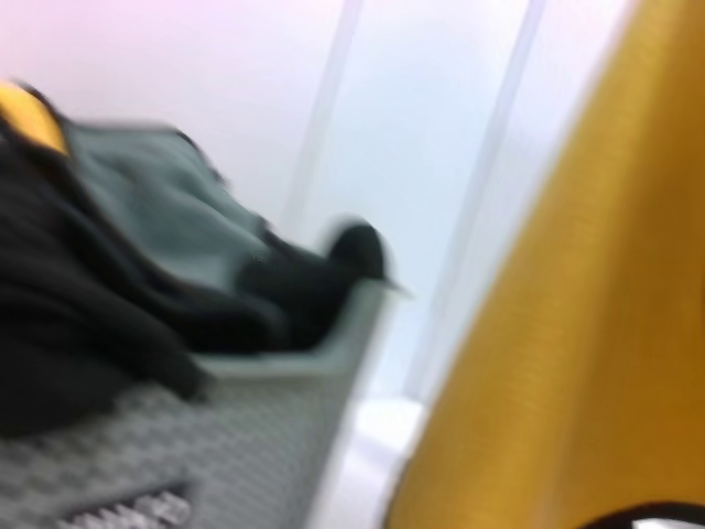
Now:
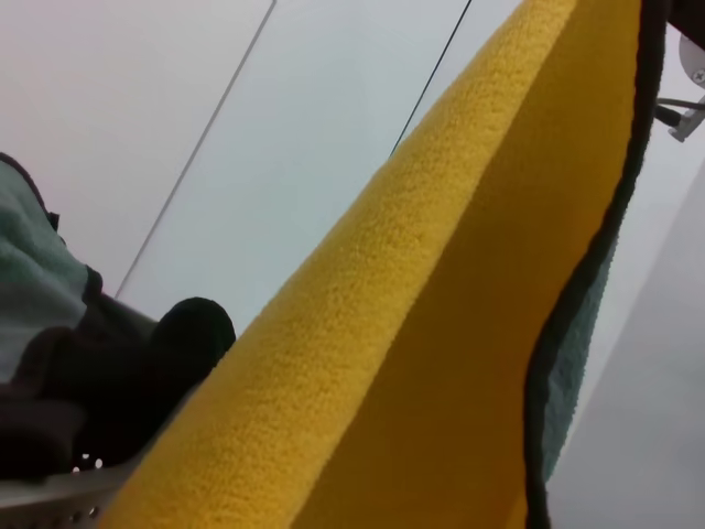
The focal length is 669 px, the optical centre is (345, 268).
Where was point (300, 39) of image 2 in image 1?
out of view
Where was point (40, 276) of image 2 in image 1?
[222, 221]
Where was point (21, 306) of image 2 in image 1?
[213, 245]
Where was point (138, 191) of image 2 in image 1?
[284, 151]
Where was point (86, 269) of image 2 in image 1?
[254, 215]
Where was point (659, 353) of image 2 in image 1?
out of view
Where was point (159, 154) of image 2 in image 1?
[297, 115]
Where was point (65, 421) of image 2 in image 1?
[266, 306]
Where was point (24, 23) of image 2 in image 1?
[172, 17]
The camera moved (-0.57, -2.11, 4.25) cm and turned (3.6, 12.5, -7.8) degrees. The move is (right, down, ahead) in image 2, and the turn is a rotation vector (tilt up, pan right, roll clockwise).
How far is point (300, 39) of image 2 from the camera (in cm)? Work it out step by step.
Same point in image 1: out of view, so can't triangulate
Depth by eye ≈ 65.8 cm
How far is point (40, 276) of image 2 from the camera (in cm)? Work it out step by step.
Same point in image 1: (222, 221)
Lens distortion: small
With the camera's turn undone = (222, 221) rotated by (-3.6, -12.5, 7.8) degrees = (69, 234)
Parallax in y = 234 - 276 = -42 px
Pixels from centre = 234 - 268 = -34 px
Depth = (focal length × move down - pixels from centre × move ahead) / parallax = (669 × (-2.11) - (-34) × 4.25) / (-42) = (-1411.59 - (-144.5)) / (-42) = -1267.09 / (-42) = 30.2 cm
